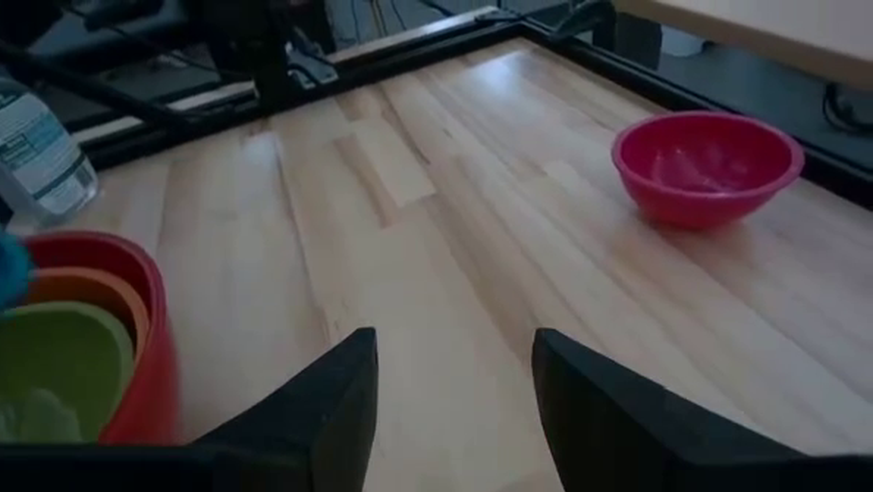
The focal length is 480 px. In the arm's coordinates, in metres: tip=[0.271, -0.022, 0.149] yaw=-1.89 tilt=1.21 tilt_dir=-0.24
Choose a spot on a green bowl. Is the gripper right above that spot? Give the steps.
Green bowl: at (33, 389)
Where the gripper would land: below the picture
Gap right in the picture ~ -0.253 m
Gap up in the picture ~ 0.088 m
Picture right, in the arm's axes = (cos(yaw), sin(yaw)) = (cos(-1.89), sin(-1.89)) = (-0.314, -0.949)
Picture up, in the arm's axes = (-sin(yaw), cos(yaw)) = (0.949, -0.314)
Move = gap right * picture right + gap up * picture up = -0.253 * (-0.314, -0.949) + 0.088 * (0.949, -0.314) = (0.163, 0.212) m
Goal = tip + move = (0.271, -0.022) + (0.163, 0.212) = (0.434, 0.190) m
Length of the move = sqrt(0.163**2 + 0.212**2) = 0.267 m
Lined up (within 0.02 m)? 0.267 >= 0.02, so no
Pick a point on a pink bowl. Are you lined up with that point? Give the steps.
Pink bowl: at (705, 162)
Where the gripper would land: below the picture
Gap right in the picture ~ 0.198 m
Gap up in the picture ~ 0.262 m
Picture right, in the arm's axes = (cos(yaw), sin(yaw)) = (cos(-1.89), sin(-1.89)) = (-0.314, -0.949)
Picture up, in the arm's axes = (-sin(yaw), cos(yaw)) = (0.949, -0.314)
Move = gap right * picture right + gap up * picture up = 0.198 * (-0.314, -0.949) + 0.262 * (0.949, -0.314) = (0.186, -0.270) m
Goal = tip + move = (0.271, -0.022) + (0.186, -0.270) = (0.457, -0.292) m
Length of the move = sqrt(0.186**2 + (-0.270)**2) = 0.328 m
Lined up (within 0.02 m)? 0.328 >= 0.02, so no
